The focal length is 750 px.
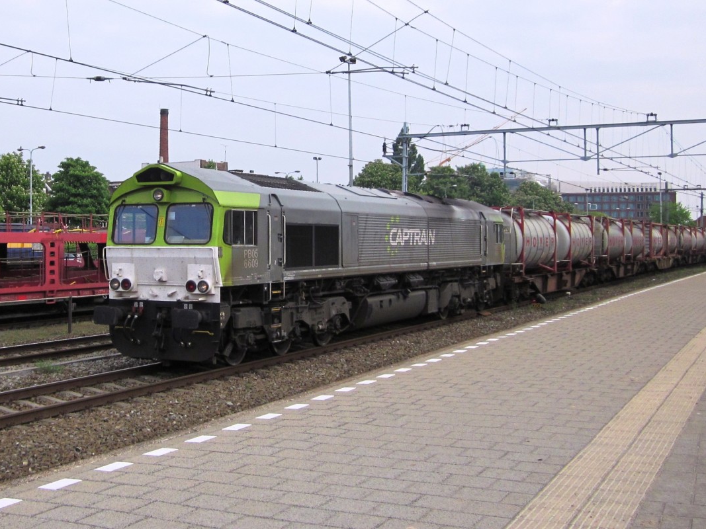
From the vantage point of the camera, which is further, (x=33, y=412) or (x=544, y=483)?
(x=33, y=412)

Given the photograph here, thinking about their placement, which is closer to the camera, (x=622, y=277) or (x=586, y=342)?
(x=586, y=342)

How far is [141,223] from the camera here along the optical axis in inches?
488

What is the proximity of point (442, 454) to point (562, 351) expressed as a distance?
7.01 metres

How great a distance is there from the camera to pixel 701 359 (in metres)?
12.2

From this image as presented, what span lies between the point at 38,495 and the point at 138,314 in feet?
20.2

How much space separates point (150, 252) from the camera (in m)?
12.1

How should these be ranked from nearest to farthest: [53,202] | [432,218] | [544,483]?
[544,483], [432,218], [53,202]

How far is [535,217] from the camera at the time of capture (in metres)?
26.6

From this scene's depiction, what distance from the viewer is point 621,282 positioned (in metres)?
36.5

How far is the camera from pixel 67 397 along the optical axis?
10529 mm

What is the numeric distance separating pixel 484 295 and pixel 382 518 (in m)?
17.0

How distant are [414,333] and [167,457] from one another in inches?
430

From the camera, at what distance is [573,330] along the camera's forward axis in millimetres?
16330

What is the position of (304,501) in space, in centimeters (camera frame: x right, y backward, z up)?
(-36, -564, -179)

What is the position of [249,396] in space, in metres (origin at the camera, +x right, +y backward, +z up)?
(-1.48, -10.74, -1.89)

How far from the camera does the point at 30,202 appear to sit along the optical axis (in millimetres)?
54333

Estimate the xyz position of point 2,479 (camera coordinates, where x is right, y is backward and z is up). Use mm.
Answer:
(-3211, -6854, -1972)

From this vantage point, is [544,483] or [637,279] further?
[637,279]

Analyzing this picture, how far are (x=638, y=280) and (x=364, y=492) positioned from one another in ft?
115

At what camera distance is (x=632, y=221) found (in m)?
38.2

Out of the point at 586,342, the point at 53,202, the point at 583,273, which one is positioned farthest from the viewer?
the point at 53,202

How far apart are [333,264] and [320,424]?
6491 millimetres
